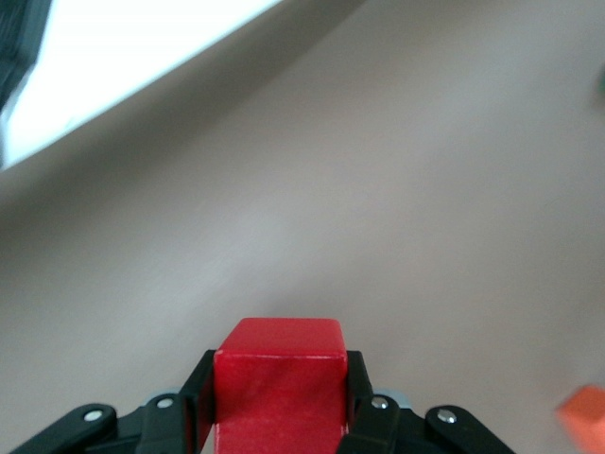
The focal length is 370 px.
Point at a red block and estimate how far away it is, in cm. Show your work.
Position in the image: (280, 368)
Endpoints: (215, 386), (345, 386)
Size in pixels = 345 - 215 = 130 px
Real size ≈ 4.9 cm
Depth = focal length · real size / size in pixels = 370 · 4.9 / 130 = 13.9 cm
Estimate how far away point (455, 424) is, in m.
0.102
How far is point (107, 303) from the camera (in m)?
0.330
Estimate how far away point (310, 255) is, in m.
0.371
